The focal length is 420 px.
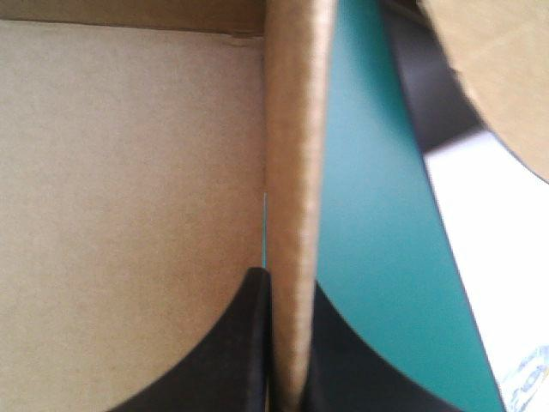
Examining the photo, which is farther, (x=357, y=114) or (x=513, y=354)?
(x=513, y=354)

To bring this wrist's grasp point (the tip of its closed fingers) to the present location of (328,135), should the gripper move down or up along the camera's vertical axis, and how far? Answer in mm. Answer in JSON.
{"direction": "up", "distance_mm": 56}

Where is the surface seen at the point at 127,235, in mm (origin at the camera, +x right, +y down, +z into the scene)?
(-53, 18, 155)

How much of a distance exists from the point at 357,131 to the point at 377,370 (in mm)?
145

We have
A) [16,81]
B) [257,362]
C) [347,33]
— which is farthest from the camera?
[347,33]

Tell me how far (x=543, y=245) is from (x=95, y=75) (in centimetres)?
23.6

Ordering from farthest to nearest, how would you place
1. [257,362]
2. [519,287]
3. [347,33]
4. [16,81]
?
[519,287], [347,33], [16,81], [257,362]

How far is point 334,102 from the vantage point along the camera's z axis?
0.199 metres

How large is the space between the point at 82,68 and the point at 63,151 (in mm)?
30

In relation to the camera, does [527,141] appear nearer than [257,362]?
No

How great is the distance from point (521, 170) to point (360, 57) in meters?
0.108

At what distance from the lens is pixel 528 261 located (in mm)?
232

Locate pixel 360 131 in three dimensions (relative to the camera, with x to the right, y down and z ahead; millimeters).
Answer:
(42, -26, 203)

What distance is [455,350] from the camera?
22.7 cm

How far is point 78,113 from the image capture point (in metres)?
0.149

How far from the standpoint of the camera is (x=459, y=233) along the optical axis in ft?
0.728

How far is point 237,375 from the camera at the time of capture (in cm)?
6.9

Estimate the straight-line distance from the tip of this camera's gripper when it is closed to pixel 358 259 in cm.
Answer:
9.6

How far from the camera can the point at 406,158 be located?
0.209 meters

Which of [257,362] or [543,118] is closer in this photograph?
[257,362]

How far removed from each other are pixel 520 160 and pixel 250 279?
17.8 cm

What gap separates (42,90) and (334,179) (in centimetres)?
12.5

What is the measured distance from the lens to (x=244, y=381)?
0.067 m

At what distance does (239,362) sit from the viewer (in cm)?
7.3

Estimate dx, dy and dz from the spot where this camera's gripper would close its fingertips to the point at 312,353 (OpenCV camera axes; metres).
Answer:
(0.006, -0.002, -0.046)

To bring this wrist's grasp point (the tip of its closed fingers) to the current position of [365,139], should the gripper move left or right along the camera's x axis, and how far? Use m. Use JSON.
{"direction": "right", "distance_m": 0.043}

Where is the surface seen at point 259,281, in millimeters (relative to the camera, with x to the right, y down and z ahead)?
(-4, 24, 107)
